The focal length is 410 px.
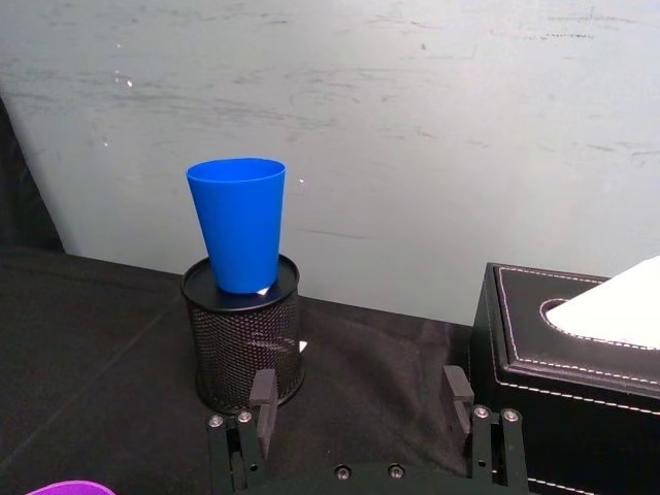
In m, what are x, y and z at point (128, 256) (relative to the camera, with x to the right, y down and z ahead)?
(-0.445, 0.018, 0.895)

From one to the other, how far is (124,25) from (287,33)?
290mm

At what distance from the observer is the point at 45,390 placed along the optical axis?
31.9 centimetres

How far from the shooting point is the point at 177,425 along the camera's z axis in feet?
0.960

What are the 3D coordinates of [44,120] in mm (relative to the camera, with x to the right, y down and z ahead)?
(-566, -255, 800)

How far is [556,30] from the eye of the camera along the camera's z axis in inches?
19.12

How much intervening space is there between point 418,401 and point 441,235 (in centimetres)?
37.7

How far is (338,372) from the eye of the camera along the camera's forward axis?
0.341m

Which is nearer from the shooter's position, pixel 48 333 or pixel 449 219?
pixel 48 333

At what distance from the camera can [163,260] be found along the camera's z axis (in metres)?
0.867

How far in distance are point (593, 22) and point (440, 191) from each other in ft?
0.884

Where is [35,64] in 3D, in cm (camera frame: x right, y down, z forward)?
(-54.6, -34.2, 74.8)

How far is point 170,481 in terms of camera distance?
0.255 metres

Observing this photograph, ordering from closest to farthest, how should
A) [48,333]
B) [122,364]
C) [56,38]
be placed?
1. [122,364]
2. [48,333]
3. [56,38]

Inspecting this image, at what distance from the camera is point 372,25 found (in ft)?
1.795

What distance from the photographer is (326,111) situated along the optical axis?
2.027 ft

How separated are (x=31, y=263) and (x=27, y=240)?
439mm

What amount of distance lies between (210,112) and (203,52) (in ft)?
0.305

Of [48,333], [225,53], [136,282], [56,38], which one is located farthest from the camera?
[56,38]

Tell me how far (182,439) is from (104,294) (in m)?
0.230

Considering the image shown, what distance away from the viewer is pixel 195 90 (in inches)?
26.42

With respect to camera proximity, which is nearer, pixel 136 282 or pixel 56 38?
pixel 136 282
